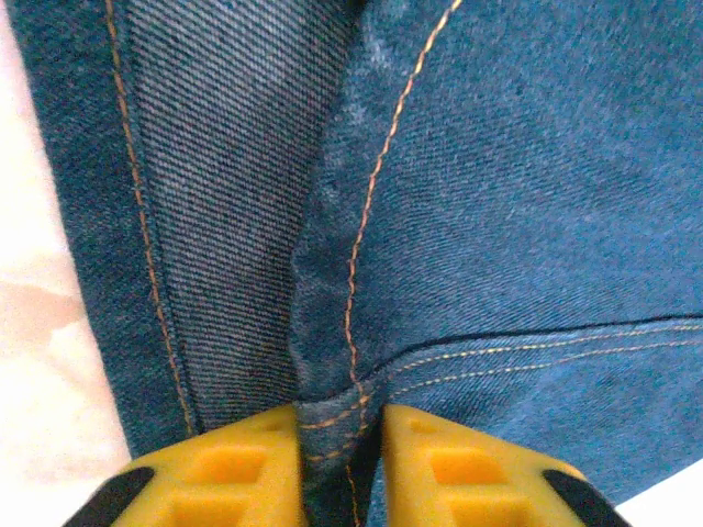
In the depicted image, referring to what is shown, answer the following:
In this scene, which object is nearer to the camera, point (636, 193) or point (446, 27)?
point (446, 27)

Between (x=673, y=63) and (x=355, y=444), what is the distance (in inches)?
3.68

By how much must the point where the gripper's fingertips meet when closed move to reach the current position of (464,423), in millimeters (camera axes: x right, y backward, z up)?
(27, -6, -2)

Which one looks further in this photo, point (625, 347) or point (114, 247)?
point (625, 347)

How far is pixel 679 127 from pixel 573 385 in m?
0.068

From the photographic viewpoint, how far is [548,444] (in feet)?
0.410

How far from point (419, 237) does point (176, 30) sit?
5.1 centimetres

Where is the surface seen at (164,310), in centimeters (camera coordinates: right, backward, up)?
(-3.2, -7.7, -0.8)

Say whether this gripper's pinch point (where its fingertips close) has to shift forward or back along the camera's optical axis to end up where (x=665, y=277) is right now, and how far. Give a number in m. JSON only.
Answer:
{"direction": "forward", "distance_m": 0.022}

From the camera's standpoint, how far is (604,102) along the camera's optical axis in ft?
0.269

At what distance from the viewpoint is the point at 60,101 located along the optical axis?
6.1 centimetres

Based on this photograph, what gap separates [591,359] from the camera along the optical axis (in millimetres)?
116

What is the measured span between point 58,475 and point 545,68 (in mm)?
116

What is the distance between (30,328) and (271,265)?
0.133 ft

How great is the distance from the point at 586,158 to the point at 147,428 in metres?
0.101

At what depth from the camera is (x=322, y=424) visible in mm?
72

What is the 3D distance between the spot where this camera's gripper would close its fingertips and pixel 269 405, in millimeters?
18

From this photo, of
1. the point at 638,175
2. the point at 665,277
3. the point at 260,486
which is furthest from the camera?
the point at 665,277

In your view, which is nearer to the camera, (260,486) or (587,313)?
(260,486)

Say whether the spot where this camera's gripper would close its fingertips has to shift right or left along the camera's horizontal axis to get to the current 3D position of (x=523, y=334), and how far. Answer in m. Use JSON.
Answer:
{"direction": "right", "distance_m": 0.041}

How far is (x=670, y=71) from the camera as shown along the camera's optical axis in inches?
3.25

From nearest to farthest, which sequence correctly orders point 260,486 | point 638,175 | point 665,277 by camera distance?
1. point 260,486
2. point 638,175
3. point 665,277

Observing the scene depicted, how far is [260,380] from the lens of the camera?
85mm

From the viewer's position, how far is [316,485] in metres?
0.075

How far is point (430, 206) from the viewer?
0.078 metres

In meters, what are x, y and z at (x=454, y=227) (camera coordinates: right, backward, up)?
(0.021, -0.082, 0.007)

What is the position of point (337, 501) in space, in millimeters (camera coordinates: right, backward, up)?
(-1, -79, -43)
